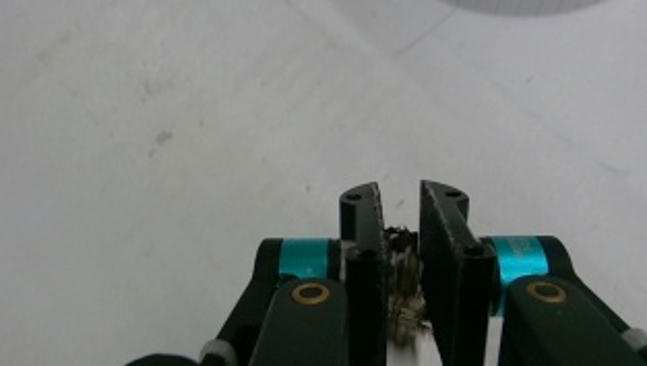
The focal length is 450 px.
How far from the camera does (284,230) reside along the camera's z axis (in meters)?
0.213

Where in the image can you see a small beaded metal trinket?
(406, 298)

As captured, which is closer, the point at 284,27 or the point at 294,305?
the point at 294,305

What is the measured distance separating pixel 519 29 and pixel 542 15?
1.4cm

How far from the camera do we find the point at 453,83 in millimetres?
222

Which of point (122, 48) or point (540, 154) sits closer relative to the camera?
point (540, 154)

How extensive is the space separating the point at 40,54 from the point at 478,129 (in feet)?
0.823

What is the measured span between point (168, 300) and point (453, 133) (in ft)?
0.512

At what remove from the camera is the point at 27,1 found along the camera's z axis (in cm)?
29.0

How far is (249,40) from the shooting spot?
25.2 centimetres

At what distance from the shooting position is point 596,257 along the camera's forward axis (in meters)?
0.184

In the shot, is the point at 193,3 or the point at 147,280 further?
the point at 193,3

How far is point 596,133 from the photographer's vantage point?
7.92 inches

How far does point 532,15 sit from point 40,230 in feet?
0.897

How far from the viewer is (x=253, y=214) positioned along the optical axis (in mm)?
218

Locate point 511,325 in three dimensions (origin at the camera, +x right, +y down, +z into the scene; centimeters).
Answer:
(2.9, 2.2, 6.6)

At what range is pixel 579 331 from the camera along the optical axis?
5.7cm

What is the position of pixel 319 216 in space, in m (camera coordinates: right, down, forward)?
(-0.002, 0.016, 0.212)
